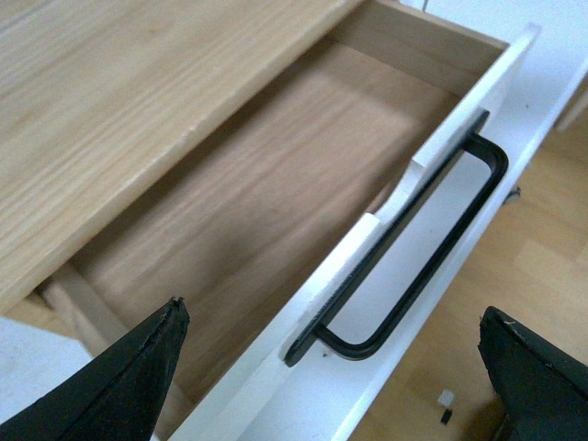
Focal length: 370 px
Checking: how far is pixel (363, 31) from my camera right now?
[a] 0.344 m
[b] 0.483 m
a
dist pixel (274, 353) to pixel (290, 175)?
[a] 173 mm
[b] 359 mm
a
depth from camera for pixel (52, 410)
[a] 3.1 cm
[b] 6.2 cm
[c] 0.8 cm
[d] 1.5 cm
b
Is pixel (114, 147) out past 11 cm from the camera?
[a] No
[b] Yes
b
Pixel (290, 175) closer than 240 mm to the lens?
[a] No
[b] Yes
a
